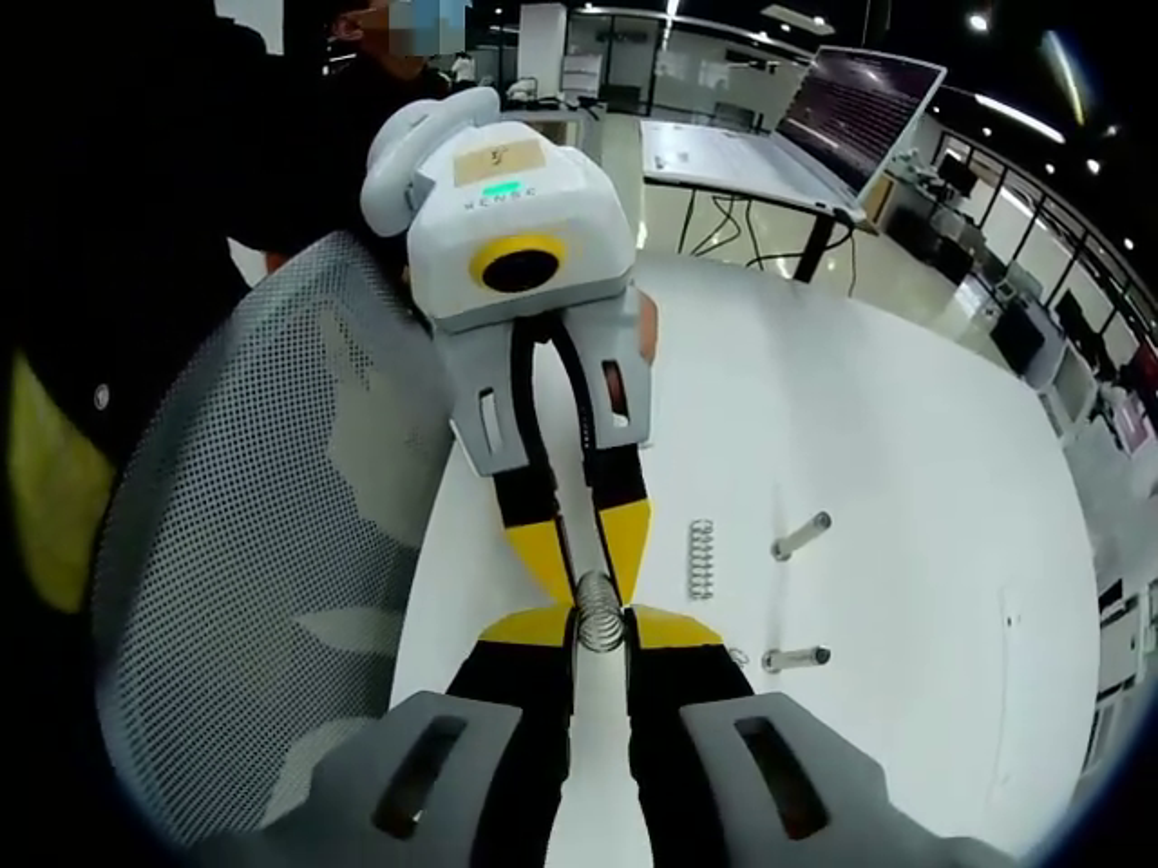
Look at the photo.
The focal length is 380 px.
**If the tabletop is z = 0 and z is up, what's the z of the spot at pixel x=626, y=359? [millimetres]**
134

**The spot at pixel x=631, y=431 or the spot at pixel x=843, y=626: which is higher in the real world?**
spot at pixel x=631, y=431

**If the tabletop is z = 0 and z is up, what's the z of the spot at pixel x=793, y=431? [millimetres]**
0

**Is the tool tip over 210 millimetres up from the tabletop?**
No.

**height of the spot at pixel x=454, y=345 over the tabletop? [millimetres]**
138

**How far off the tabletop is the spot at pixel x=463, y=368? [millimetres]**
132

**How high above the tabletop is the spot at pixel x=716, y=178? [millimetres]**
136

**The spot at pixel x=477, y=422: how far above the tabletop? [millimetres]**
119

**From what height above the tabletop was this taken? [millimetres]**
238

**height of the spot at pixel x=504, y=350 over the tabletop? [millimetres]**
137

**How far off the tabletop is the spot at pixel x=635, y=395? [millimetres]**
126

